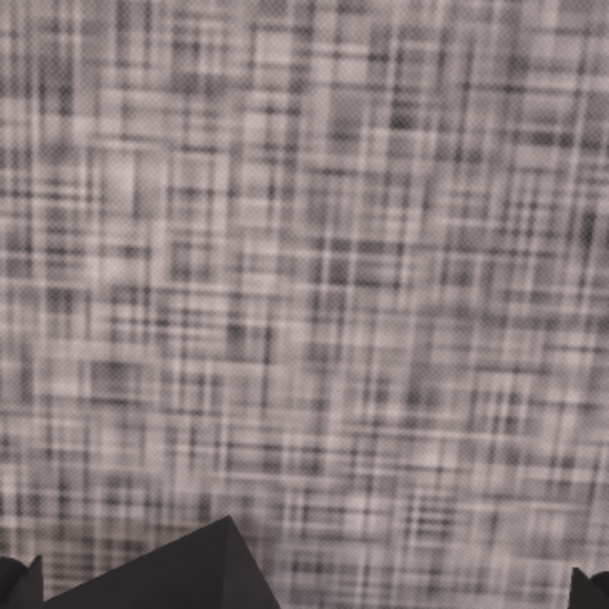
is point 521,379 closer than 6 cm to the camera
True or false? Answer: false
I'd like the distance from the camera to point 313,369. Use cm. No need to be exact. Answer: around 13 cm
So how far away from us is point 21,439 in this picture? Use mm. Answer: around 129 mm
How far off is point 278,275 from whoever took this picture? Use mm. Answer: around 129 mm
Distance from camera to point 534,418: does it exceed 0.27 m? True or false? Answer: false
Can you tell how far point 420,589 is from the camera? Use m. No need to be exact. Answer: around 0.14 m
